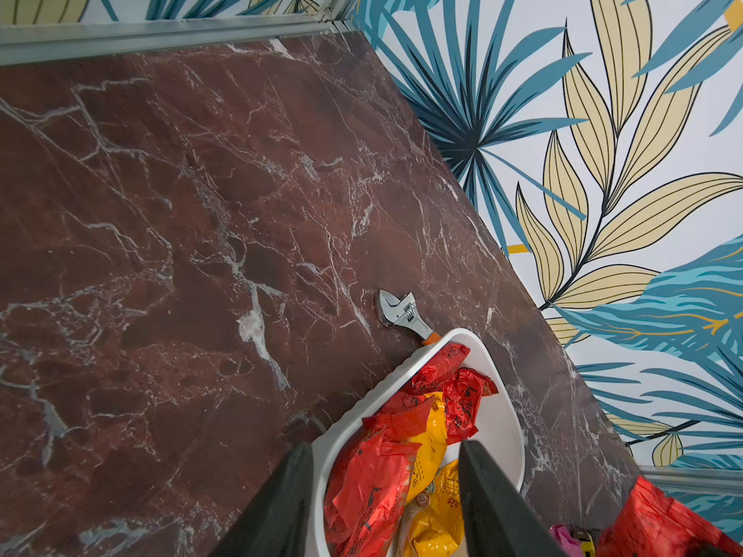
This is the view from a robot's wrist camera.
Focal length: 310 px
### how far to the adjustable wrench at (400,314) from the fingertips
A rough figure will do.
Looks like 10 inches.

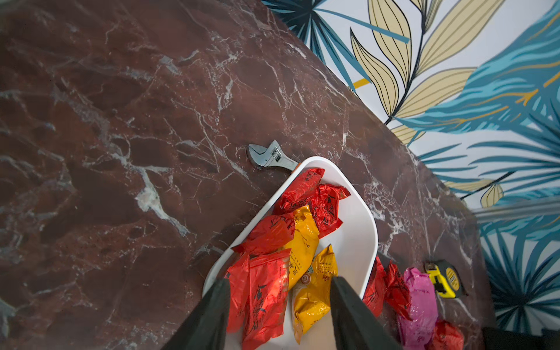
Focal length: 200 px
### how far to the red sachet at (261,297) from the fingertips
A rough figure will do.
Looks like 5 inches.

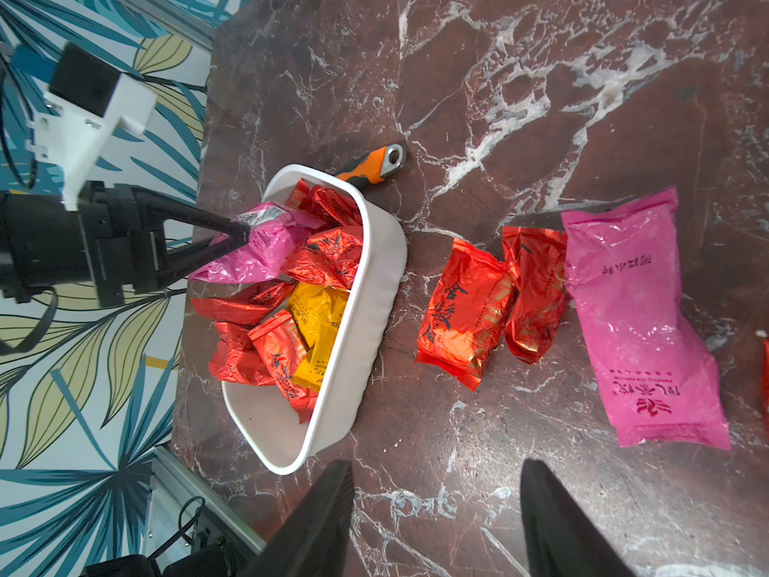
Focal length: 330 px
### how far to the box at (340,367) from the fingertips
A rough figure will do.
Looks like 7 inches.

